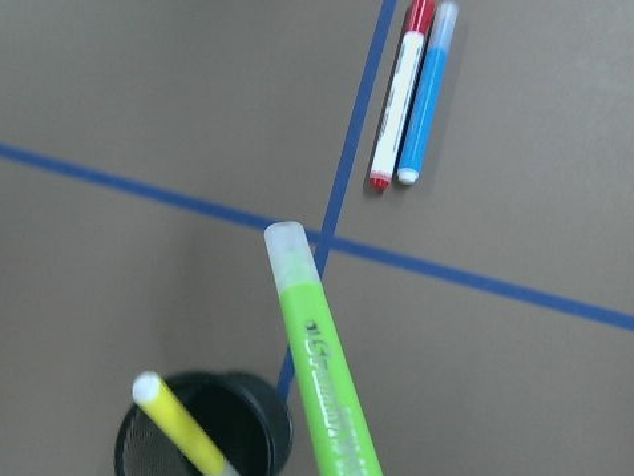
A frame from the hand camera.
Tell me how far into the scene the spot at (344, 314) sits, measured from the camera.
About 434 mm.
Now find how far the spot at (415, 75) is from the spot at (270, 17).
About 122 mm.
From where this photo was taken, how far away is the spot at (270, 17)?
About 477 mm.
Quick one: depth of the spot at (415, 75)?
About 448 mm.
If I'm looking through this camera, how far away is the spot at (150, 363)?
About 440 mm.
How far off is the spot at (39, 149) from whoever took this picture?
About 476 mm.
